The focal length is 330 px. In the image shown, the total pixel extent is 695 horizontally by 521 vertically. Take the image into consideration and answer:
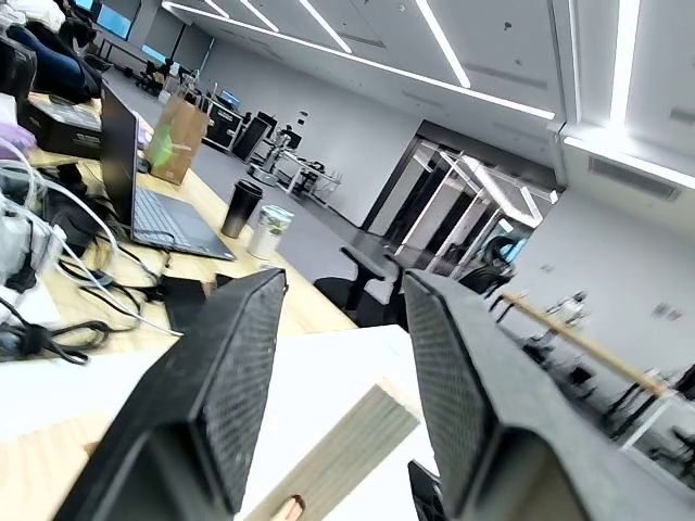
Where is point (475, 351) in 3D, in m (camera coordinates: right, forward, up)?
(0.024, 0.061, -0.015)

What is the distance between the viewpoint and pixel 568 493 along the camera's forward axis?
4.3 cm

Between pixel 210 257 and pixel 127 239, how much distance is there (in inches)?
6.96

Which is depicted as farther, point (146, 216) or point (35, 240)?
point (146, 216)

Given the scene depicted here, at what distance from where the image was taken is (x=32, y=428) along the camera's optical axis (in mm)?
296

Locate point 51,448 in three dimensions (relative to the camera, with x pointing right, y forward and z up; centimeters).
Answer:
(-26.2, 29.0, -16.1)

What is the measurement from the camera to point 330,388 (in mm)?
587

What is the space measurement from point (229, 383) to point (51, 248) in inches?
19.92

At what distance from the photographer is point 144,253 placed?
2.194 feet

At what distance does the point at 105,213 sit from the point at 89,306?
316 mm

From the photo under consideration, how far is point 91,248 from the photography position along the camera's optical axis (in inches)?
23.39

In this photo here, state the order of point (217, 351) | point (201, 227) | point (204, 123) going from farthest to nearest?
point (204, 123), point (201, 227), point (217, 351)

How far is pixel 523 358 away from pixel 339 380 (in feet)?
1.959

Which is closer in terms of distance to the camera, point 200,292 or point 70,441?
point 70,441

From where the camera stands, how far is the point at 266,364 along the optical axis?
0.083 m

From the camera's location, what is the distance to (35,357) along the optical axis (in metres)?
0.356

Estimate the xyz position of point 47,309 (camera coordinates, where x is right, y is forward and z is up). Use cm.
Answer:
(-36.1, 39.8, -5.0)

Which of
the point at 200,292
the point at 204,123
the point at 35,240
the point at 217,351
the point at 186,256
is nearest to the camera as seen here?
the point at 217,351

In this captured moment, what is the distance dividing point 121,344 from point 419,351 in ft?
1.603

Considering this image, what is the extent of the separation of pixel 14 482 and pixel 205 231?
738 mm

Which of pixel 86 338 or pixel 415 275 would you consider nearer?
pixel 415 275

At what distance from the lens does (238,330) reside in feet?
0.220

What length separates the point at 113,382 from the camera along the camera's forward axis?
38.2cm
